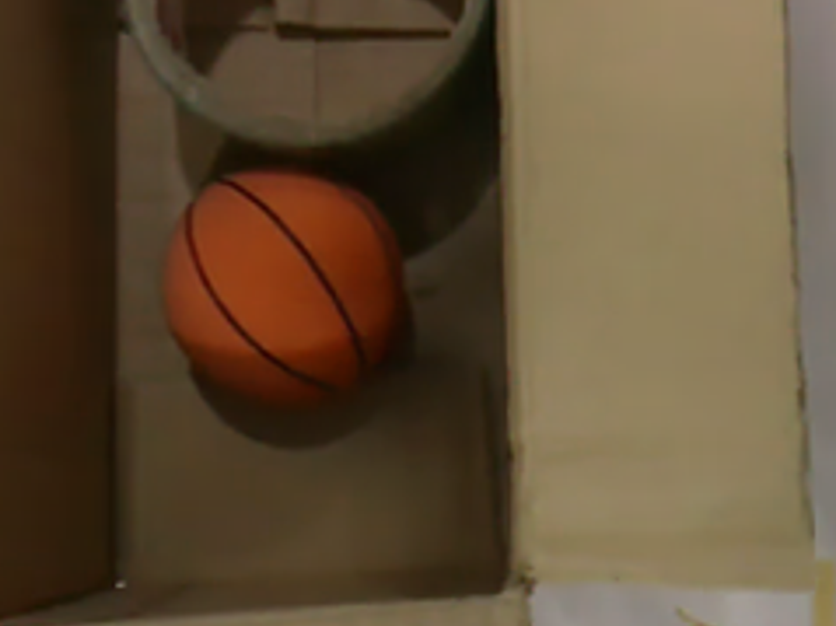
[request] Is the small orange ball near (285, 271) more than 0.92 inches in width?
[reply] Yes.
